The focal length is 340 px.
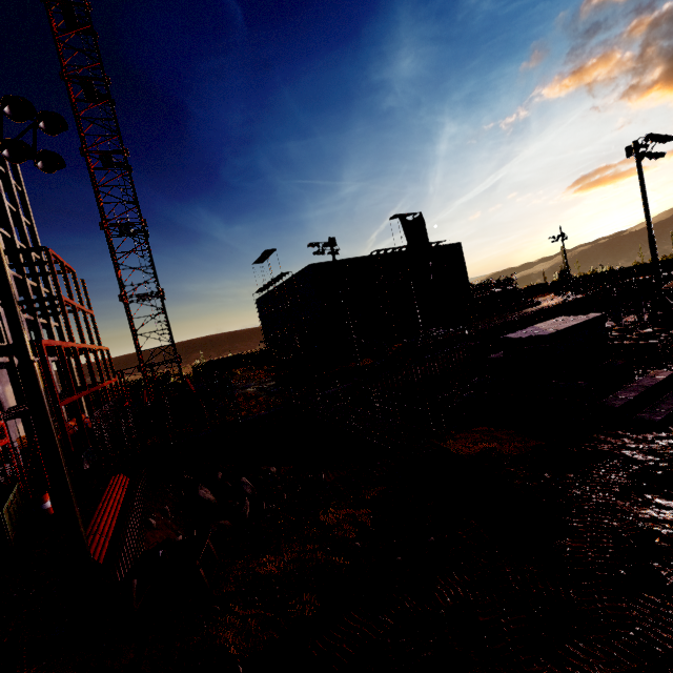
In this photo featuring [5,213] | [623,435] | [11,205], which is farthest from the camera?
[11,205]

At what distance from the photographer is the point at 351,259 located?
4056cm

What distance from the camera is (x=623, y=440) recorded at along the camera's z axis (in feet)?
31.6

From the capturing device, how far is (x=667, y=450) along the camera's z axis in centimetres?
867

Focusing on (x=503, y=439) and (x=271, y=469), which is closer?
(x=503, y=439)

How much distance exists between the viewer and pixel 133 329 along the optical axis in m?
23.3

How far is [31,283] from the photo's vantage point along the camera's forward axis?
34.4 metres

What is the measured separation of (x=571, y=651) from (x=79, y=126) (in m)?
32.8

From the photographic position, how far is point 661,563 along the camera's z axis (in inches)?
225

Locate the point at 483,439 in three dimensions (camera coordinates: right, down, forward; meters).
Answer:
(4.91, 3.43, 11.27)

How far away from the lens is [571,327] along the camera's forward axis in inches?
487

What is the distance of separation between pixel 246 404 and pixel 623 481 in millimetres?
22192

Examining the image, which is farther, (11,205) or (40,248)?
(11,205)

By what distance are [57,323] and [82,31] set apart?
1151 inches

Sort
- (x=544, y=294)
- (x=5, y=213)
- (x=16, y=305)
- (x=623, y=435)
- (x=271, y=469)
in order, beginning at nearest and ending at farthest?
(x=16, y=305)
(x=623, y=435)
(x=271, y=469)
(x=5, y=213)
(x=544, y=294)

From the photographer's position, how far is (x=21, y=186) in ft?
128

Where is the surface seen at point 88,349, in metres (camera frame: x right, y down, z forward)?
(-25.37, 1.35, 34.47)

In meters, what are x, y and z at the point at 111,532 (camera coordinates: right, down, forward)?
(-6.93, 6.05, 10.38)

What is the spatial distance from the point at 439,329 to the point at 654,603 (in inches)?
1152

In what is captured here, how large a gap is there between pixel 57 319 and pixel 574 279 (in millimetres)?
72299

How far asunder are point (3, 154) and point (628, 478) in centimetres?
1602

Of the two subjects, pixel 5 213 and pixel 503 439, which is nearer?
pixel 503 439

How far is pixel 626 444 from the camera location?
9375mm
